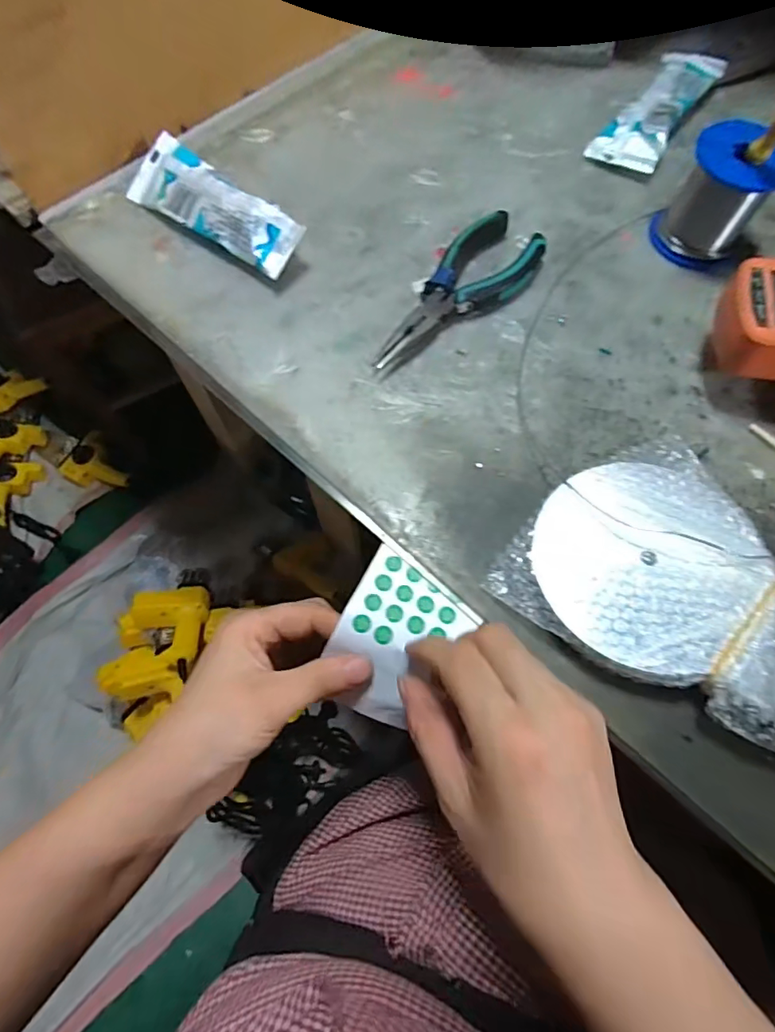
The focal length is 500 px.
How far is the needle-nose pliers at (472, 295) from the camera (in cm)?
34.5
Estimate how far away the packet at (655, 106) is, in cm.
42.3
